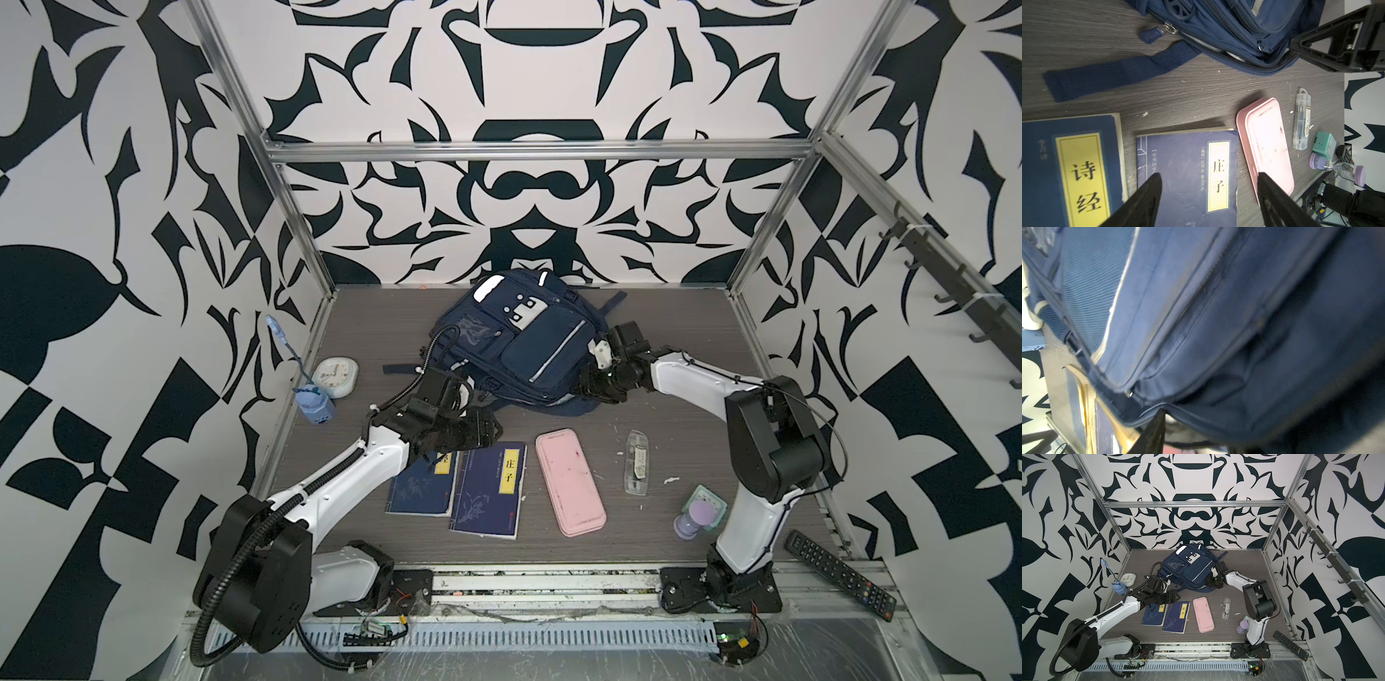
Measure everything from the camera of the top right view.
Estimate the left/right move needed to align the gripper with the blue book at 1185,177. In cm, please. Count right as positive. -2.8
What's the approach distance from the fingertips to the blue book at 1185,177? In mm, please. 50
